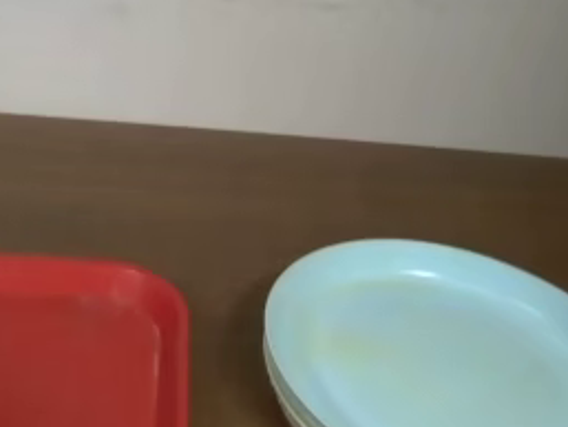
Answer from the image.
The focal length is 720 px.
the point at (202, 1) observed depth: 57.4 cm
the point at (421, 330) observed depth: 39.6 cm
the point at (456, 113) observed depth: 64.5 cm
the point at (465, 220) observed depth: 53.7 cm
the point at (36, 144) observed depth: 55.3 cm
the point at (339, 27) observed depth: 59.8 cm
